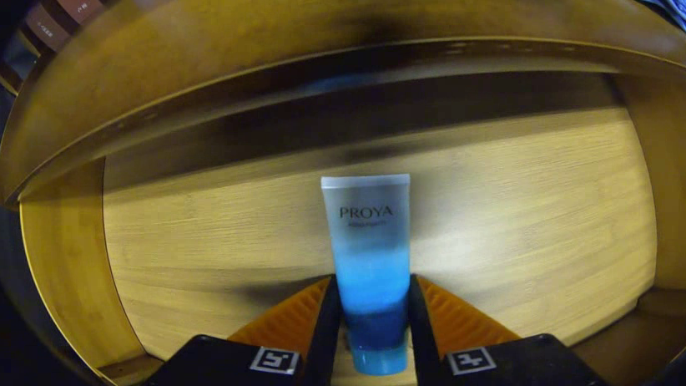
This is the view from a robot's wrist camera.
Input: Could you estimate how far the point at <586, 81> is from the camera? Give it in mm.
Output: I'd say 125 millimetres.
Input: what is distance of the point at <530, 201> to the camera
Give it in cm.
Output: About 13.6 centimetres.
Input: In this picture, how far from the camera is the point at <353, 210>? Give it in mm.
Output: Close to 114 millimetres.
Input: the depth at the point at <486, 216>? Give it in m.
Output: Close to 0.140 metres.
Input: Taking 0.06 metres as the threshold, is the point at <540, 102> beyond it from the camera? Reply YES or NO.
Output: YES
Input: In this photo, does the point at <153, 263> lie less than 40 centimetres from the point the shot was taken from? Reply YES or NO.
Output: YES
